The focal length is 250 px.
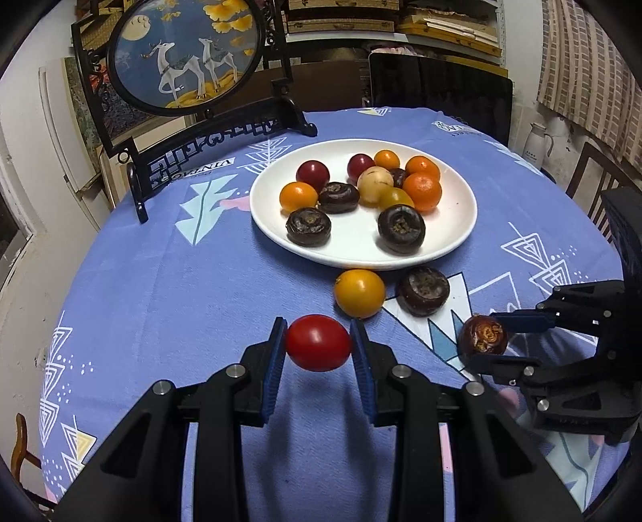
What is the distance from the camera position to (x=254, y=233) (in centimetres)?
26.5

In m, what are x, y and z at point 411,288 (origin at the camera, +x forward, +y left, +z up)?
(0.176, -0.071, -0.018)

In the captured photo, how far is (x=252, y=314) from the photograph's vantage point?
0.20 metres

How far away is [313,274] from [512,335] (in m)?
0.19

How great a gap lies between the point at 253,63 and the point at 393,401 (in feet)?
1.78

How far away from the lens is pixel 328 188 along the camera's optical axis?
26.4 cm

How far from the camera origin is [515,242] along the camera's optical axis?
22.1cm

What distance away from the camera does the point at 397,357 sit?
0.528ft

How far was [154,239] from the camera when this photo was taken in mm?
287

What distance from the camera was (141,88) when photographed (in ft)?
0.83

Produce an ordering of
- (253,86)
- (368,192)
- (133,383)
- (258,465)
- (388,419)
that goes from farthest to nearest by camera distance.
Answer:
(253,86) → (368,192) → (133,383) → (258,465) → (388,419)

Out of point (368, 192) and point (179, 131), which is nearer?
point (368, 192)

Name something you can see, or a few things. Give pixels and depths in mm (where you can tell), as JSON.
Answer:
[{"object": "deer screen", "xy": [181, 52]}, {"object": "red tomato", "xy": [318, 347], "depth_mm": 104}, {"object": "round table", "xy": [169, 281], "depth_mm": 231}, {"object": "dark chestnut", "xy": [422, 290], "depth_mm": 173}, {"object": "yellow fruit", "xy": [359, 293], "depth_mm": 167}, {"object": "white plate", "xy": [458, 225]}]

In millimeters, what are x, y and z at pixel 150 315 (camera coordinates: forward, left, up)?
(202, 167, -52)

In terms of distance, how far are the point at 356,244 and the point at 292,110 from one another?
39.1 centimetres

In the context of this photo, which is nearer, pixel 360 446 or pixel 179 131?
pixel 360 446

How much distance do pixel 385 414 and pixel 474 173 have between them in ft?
1.31

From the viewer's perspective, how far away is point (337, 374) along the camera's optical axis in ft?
0.52
